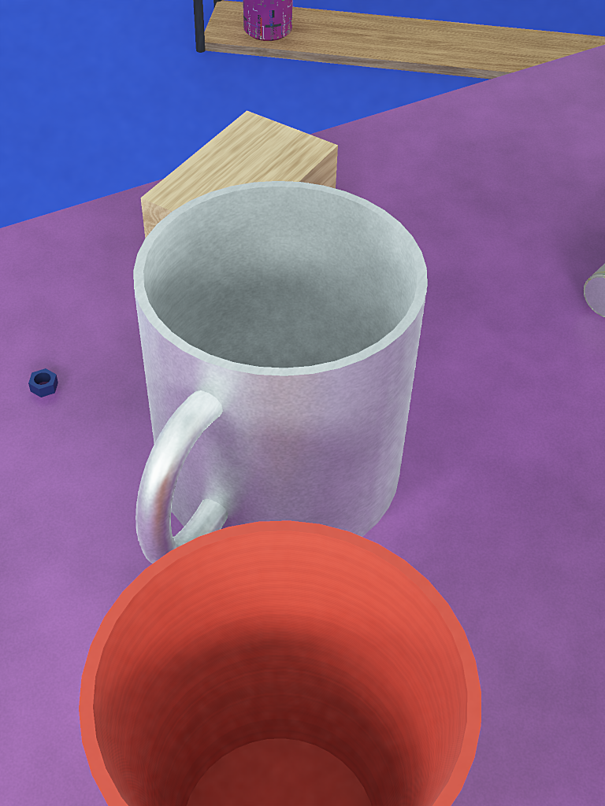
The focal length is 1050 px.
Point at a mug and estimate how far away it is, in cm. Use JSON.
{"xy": [275, 311], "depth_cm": 38.9}
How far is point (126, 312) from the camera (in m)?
0.440
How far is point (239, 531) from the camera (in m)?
0.256
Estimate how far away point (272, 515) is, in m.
0.340
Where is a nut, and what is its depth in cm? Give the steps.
Position in the image: (41, 378)
Opposite edges: (29, 387), (57, 378)
Size in the image = sqrt((57 - 29)**2 + (387 - 378)**2) = 29 px
Actual size ~ 1.1 cm
Depth = focal length * actual size / size in the image = 1050 * 1.1 / 29 = 39.8 cm
